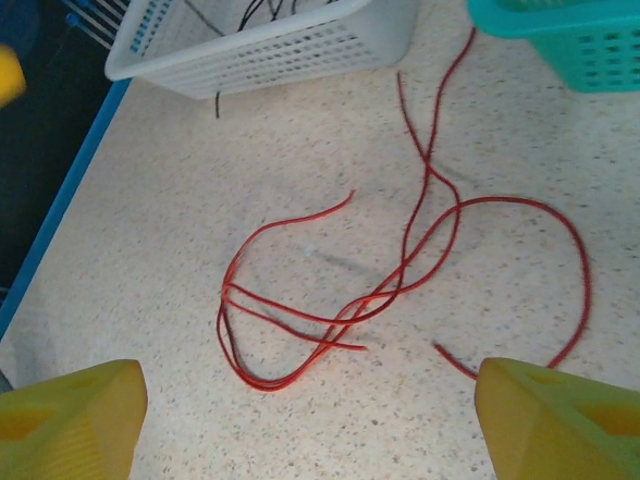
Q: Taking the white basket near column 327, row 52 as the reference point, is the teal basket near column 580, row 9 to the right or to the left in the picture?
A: right
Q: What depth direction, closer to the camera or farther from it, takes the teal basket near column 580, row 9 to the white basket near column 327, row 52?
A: farther
